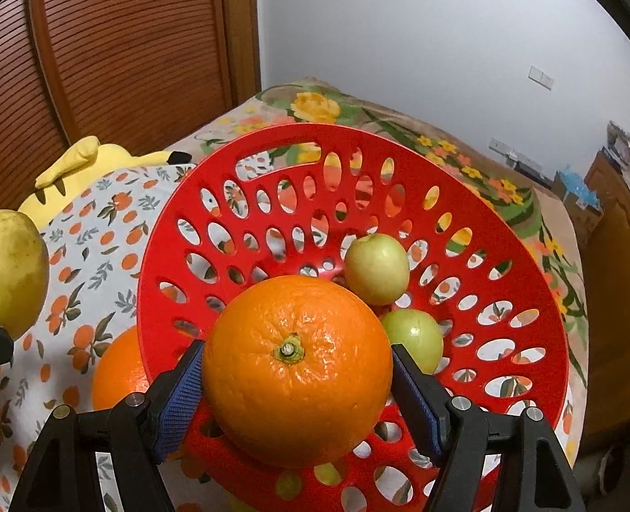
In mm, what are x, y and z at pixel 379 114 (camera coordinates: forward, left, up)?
(1043, -274, 592)

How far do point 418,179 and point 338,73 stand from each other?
6.446 feet

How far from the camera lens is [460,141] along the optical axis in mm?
1018

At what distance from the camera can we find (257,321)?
0.086m

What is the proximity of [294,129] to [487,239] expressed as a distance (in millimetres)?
164

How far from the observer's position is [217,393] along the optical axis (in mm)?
80

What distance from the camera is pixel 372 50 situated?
146.3 centimetres

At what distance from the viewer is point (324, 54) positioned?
163.2 cm

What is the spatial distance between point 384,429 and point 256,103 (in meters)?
1.162

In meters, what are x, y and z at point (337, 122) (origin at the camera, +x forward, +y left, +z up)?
(1.005, -0.095, 0.526)

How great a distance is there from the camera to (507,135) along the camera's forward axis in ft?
4.660

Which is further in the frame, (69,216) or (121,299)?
(69,216)

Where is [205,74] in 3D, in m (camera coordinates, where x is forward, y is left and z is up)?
(0.885, 0.425, 0.737)

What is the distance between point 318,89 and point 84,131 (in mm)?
936

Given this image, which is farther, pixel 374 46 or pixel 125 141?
pixel 374 46

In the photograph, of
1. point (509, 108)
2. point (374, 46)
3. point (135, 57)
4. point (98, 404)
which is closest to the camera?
point (98, 404)

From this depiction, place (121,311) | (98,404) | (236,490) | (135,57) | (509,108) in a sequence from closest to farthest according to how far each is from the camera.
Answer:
(236,490) → (98,404) → (121,311) → (135,57) → (509,108)

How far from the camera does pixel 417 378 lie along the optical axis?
0.278ft

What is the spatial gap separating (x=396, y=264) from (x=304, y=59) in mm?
2136

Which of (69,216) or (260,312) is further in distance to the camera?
(69,216)

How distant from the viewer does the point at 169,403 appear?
0.068m

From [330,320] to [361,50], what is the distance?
2027 mm

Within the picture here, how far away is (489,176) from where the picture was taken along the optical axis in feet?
2.900
